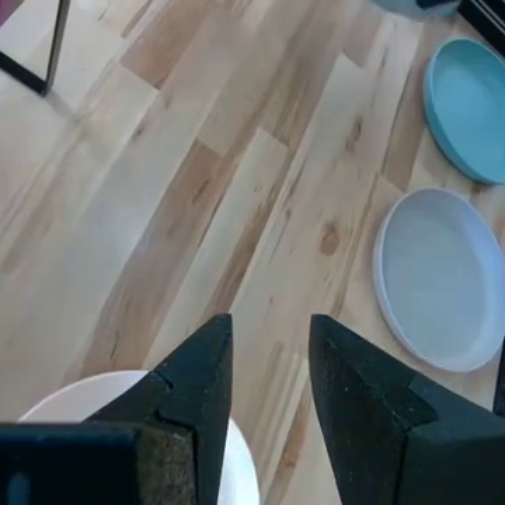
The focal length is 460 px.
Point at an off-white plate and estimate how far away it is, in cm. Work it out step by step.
Position in the image: (439, 271)
Endpoints: (427, 190), (454, 370)
Size in pixels = √((454 - 427)² + (370 - 190)²) = 182 px
True size ≈ 18.5 cm
Distance from the camera = focal length · true size / size in pixels = 460 · 18.5 / 182 = 46.8 cm
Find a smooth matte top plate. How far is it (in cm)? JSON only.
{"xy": [474, 98], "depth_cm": 56.7}
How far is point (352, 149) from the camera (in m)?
0.457
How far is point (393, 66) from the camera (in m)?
0.515
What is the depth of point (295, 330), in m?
0.384
